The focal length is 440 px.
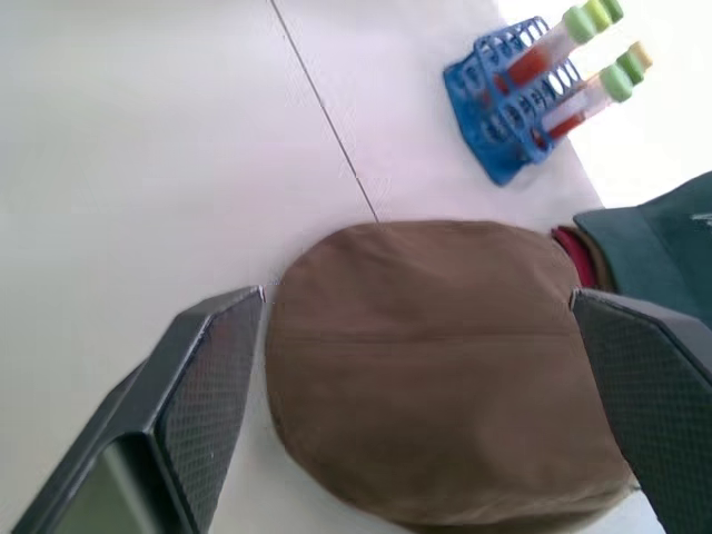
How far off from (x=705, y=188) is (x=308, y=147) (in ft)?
1.326

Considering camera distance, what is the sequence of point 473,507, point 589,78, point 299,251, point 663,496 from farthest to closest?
point 589,78, point 299,251, point 473,507, point 663,496

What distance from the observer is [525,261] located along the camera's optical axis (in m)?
0.291

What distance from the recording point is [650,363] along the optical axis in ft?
0.241

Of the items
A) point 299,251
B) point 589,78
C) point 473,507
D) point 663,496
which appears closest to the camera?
point 663,496

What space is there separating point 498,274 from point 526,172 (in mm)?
292

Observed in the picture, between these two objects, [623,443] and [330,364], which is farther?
[330,364]

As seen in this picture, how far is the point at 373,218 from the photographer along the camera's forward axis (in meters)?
0.361

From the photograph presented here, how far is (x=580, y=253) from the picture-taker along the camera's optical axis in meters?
0.421

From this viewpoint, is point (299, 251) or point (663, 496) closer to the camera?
point (663, 496)

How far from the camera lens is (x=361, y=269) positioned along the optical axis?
0.870ft

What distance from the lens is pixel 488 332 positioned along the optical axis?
0.816 feet

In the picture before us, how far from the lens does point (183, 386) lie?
0.209 feet

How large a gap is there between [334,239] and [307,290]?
0.042 metres

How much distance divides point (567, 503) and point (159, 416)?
25.3cm

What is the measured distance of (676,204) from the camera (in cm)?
43.9

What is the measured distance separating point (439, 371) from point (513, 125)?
305 millimetres

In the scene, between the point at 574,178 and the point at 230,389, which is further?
the point at 574,178

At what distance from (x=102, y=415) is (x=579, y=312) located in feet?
0.312

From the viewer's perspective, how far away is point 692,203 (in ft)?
1.429

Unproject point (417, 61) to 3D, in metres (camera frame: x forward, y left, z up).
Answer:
(0.471, -0.073, 0.221)

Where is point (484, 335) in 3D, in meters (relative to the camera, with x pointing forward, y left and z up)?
(0.247, -0.076, -0.039)

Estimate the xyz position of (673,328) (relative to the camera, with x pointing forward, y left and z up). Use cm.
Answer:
(7.0, -5.2, -1.0)
